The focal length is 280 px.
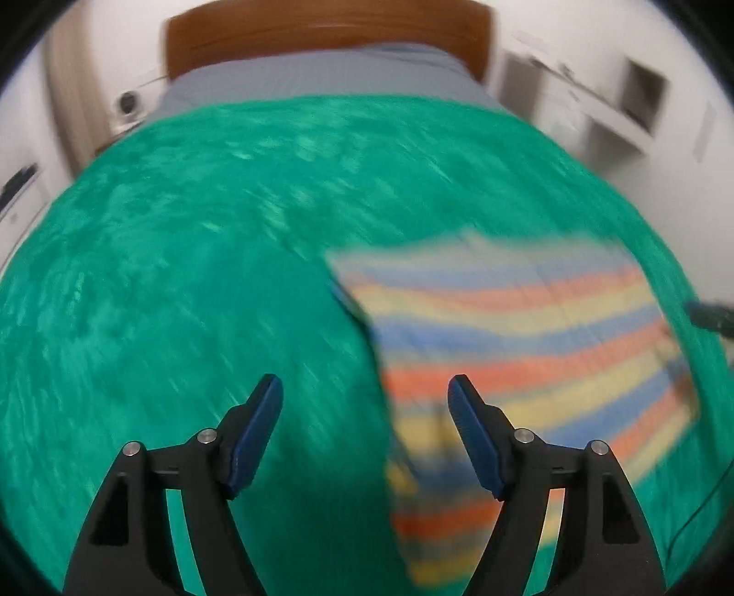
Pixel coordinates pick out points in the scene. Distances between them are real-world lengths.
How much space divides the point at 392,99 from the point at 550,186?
0.496m

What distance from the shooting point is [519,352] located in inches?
7.14

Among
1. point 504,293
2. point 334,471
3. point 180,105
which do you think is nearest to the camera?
point 334,471

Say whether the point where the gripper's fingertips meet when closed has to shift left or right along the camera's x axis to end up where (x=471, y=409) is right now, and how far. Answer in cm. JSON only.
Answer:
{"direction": "right", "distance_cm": 3.9}

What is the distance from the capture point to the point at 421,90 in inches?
30.88

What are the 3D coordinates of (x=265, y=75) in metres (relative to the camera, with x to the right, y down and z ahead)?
(-0.388, -0.908, 0.793)

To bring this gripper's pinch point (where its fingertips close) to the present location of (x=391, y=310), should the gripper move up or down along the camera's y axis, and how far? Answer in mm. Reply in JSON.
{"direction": "up", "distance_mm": 31}

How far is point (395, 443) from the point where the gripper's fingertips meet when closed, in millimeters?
48

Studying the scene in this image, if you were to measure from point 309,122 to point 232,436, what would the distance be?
1.795ft

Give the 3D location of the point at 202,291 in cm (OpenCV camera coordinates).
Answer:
(-13.0, -1.1, 20.1)

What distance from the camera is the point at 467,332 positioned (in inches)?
7.52

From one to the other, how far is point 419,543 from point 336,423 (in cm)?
8.5

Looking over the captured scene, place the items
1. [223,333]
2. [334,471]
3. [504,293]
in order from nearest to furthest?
[334,471], [223,333], [504,293]

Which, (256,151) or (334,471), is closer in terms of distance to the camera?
(334,471)

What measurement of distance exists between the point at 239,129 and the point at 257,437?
572 millimetres

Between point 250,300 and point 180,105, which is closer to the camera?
point 250,300

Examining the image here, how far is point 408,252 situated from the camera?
0.236m

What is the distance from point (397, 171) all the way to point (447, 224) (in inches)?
4.67

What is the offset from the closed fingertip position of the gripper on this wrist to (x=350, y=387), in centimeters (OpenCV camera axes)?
(-0.8, 1.5, 3.3)

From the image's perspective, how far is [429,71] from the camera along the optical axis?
0.878 meters

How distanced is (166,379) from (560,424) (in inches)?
10.67

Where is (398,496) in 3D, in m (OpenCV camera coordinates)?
(0.019, 0.103, 0.125)

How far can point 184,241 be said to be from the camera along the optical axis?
9.33 inches

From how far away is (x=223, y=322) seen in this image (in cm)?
18.5

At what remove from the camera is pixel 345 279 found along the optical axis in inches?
8.42

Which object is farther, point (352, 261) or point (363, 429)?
point (352, 261)

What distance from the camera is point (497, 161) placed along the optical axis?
1.265 ft
